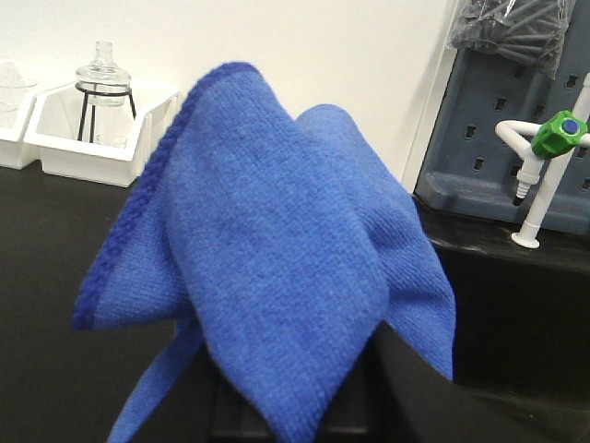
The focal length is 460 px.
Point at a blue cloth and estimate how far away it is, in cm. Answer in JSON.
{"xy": [277, 268], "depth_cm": 8.8}
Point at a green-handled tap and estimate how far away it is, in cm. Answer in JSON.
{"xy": [553, 138], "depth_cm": 49.7}
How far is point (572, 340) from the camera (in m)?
0.740
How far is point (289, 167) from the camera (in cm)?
9.7
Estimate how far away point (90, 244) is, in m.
0.539
